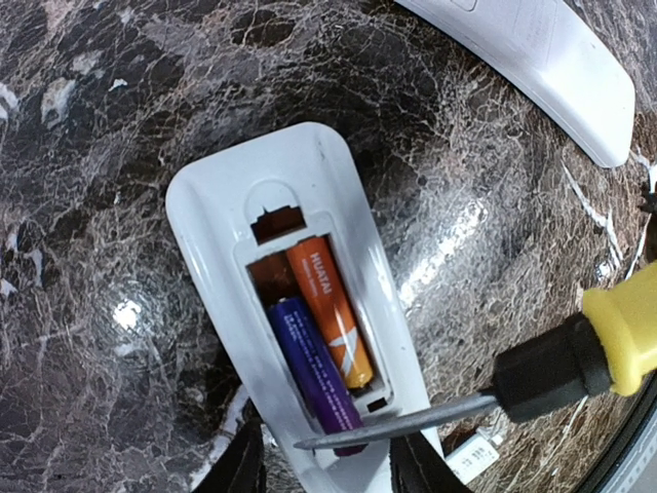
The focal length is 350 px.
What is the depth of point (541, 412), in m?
0.04
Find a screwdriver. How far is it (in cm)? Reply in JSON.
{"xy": [603, 349], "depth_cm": 3.8}
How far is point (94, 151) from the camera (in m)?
0.09
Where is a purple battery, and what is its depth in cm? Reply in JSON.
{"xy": [313, 369], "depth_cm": 8.2}
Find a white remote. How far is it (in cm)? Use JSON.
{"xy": [535, 41], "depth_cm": 9.6}
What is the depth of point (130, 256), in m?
0.09
